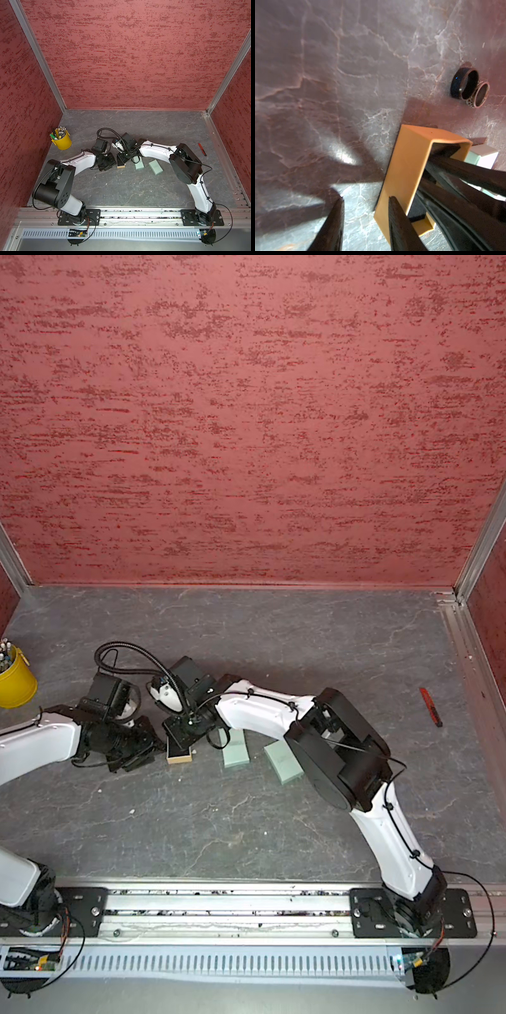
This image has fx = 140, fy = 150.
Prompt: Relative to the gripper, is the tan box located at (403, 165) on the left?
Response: nope

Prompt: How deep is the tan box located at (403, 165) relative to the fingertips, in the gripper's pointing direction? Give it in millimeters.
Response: 8

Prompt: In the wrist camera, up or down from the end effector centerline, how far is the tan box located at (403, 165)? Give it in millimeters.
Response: up by 25

